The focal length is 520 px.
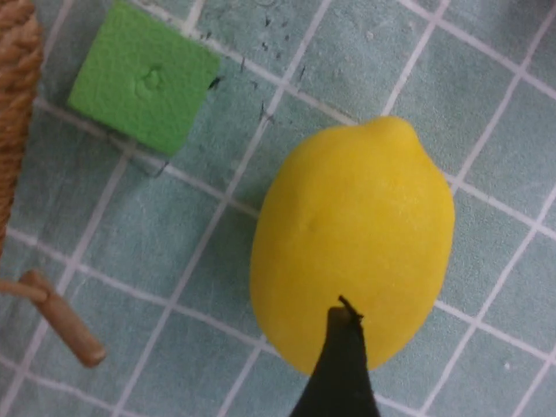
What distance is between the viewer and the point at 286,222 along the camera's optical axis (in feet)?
0.521

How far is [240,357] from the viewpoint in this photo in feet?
0.688

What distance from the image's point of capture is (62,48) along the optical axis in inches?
7.53

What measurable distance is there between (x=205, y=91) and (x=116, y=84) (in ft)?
0.088

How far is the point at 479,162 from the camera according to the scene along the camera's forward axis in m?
0.203

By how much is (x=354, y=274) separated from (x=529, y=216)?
96 mm

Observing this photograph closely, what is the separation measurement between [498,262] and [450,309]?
0.027 m

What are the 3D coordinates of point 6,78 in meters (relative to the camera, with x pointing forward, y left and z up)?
(0.162, 0.082, 0.039)

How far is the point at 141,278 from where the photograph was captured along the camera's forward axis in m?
0.203

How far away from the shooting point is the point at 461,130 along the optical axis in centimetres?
20.1

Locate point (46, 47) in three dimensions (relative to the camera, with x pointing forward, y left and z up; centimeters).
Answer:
(19.1, 8.3, 5.8)

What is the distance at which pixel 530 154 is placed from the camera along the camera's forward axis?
204 millimetres

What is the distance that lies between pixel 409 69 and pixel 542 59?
51 mm

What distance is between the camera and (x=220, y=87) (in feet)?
0.640

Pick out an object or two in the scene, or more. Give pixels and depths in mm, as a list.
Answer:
- lemon (354, 231): 152 mm
